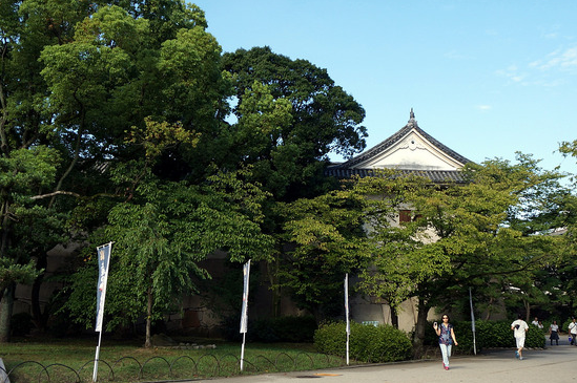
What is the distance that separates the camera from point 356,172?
31.2 m

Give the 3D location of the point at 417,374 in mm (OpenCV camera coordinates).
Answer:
(3621, 5085, 16692)

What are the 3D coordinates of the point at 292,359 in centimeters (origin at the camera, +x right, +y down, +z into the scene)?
(16, 516, 1865)

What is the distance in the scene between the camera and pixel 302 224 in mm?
22677

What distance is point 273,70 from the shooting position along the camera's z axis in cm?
2626

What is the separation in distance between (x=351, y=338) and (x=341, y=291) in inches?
237

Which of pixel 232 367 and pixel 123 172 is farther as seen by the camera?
pixel 123 172

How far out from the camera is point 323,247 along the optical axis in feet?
75.4

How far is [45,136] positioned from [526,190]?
2253 cm

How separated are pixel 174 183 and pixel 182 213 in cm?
137

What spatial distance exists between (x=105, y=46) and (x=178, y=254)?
6.14m

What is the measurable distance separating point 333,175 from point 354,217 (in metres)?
5.66

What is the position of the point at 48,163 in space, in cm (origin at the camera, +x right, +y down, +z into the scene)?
(-653, -79, 1680)

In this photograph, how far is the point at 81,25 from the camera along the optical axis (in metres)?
16.9

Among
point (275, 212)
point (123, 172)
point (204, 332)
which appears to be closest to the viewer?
point (123, 172)

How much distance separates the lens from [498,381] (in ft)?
49.4

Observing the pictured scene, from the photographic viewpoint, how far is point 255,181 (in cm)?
2390

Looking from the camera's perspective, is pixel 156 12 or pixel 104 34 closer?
pixel 104 34

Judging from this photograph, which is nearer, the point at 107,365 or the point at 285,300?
the point at 107,365

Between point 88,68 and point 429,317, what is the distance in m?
20.4

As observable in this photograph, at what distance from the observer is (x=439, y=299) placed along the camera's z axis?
2314cm

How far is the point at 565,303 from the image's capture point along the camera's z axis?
42.6m

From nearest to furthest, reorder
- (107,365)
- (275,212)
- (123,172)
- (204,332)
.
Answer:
1. (107,365)
2. (123,172)
3. (275,212)
4. (204,332)
